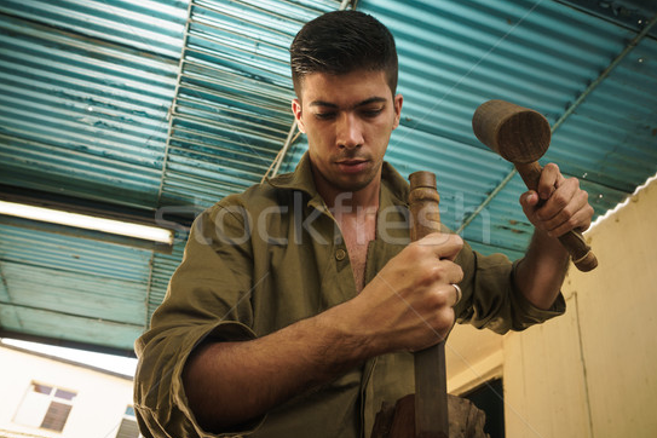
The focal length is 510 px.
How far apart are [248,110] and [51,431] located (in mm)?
17772

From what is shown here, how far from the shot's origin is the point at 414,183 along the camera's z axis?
4.31 ft

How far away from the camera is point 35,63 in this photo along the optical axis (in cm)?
454

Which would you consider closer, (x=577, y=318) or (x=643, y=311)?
(x=643, y=311)

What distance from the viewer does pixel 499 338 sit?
5706 millimetres

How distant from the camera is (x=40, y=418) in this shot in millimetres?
17556

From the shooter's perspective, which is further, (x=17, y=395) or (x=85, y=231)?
(x=17, y=395)

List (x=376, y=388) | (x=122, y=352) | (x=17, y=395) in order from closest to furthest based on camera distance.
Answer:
(x=376, y=388) → (x=122, y=352) → (x=17, y=395)

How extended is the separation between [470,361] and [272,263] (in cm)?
552

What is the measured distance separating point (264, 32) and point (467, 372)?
4.62 metres

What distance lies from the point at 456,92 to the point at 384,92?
8.84 ft

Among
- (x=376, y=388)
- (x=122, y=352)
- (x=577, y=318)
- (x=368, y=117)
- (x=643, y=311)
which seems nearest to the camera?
(x=376, y=388)

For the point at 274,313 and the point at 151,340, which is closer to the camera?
the point at 151,340

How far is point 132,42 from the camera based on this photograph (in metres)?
4.24

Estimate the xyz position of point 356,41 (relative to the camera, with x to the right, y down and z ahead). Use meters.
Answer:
(0.09, -0.61, 1.75)

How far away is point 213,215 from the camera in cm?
141

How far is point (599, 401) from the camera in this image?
3.99 metres

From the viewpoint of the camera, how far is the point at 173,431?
3.49 ft

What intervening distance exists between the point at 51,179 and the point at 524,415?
18.3 feet

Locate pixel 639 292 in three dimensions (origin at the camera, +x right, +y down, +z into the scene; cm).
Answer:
(236, 56, 391)

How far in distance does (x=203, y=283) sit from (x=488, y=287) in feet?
3.20

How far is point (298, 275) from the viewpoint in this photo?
142 centimetres

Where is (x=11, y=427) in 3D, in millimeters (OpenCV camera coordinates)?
(-10682, 7031, 17047)
